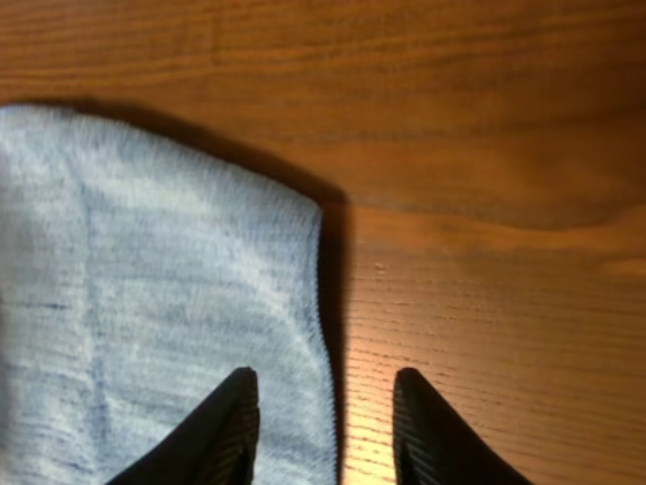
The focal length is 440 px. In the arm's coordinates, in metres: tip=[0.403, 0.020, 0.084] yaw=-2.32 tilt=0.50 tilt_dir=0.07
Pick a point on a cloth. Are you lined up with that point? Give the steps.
Cloth: at (133, 249)
Where the gripper would land: (408, 305)
Offset right in the image ≈ -0.148 m
Offset up in the image ≈ 0.015 m
Image right, in the arm's axes = (cos(yaw), sin(yaw)) = (cos(-2.32), sin(-2.32)) = (-0.681, -0.732)
Image up, in the arm's axes = (-sin(yaw), cos(yaw)) = (0.732, -0.681)
Move = offset right × image right + offset up × image up = -0.148 × (-0.681, -0.732) + 0.015 × (0.732, -0.681) = (0.112, 0.098) m
New position = tip + move = (0.403, 0.020) + (0.112, 0.098) = (0.515, 0.118) m
Length of the move = √(0.112² + 0.098²) = 0.149 m
Lined up (within 0.02 m)? 0.149 ≥ 0.02, so no
